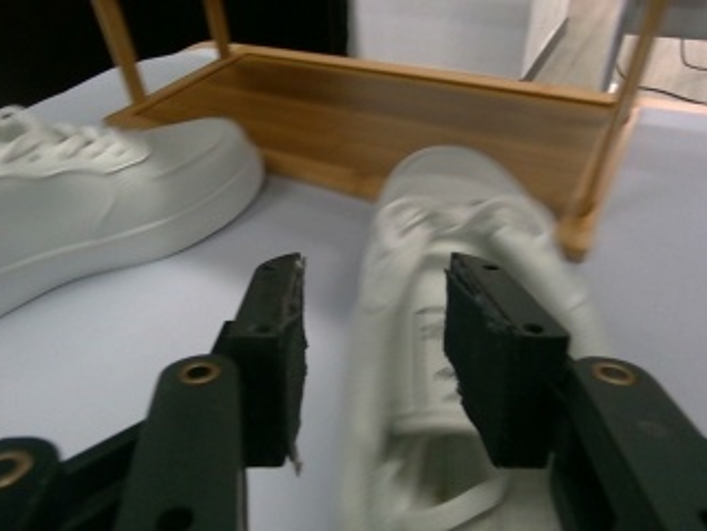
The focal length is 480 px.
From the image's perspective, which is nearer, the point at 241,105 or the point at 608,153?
the point at 608,153

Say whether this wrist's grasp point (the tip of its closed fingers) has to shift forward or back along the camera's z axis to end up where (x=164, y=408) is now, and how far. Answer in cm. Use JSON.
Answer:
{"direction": "back", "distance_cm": 5.1}

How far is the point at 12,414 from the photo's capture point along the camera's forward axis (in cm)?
24.6

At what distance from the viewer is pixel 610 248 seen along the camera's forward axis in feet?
1.00

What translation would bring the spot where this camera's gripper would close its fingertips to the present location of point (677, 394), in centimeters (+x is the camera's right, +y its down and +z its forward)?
(14.9, 5.5, 11.9)

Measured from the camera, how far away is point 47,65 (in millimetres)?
1135

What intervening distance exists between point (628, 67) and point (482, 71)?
1.80m

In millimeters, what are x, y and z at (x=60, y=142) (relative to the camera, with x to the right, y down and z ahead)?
(-179, -75, 285)

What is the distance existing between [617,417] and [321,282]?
24.8 cm

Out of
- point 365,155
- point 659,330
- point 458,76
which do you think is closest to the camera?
point 659,330

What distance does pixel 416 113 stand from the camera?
44.6 cm

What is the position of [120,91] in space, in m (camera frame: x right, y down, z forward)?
(-0.274, -0.204, 0.551)

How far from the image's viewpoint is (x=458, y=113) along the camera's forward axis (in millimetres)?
440

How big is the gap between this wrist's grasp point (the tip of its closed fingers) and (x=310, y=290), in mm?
187

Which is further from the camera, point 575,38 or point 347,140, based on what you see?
point 575,38

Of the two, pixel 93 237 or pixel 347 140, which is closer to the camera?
pixel 93 237

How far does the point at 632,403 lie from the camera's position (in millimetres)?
62

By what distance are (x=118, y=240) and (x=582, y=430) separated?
306 millimetres

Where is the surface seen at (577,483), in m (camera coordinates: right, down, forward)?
(0.029, 0.029, 0.064)

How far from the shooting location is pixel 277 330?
7.4 centimetres

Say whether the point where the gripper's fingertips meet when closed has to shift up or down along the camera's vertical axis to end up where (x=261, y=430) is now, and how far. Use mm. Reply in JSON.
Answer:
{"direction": "down", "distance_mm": 20}

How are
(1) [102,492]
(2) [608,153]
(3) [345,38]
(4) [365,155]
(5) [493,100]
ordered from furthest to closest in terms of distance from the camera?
(3) [345,38], (5) [493,100], (4) [365,155], (2) [608,153], (1) [102,492]

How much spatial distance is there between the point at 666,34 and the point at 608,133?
1.71 metres

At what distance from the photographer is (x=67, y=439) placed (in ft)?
0.77

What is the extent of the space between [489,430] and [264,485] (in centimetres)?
16.3

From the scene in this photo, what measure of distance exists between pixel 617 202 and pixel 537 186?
0.05m

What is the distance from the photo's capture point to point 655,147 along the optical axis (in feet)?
1.26
